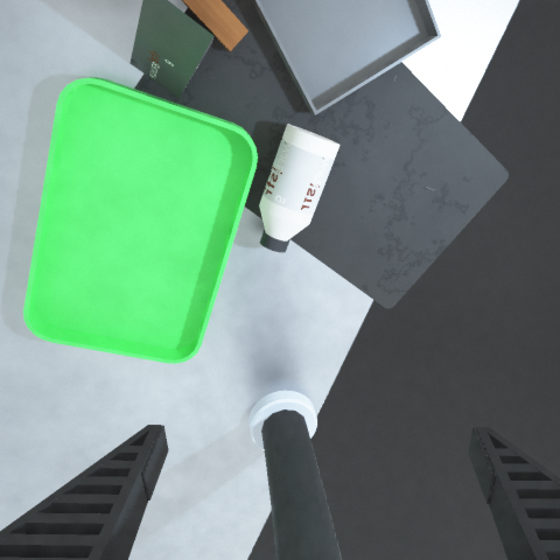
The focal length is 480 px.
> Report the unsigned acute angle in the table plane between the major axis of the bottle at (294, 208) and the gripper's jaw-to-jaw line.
around 69°
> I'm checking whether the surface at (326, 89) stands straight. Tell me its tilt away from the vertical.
around 90°
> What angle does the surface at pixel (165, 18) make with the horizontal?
around 66°
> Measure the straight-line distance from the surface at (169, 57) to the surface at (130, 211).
around 16.7 centimetres
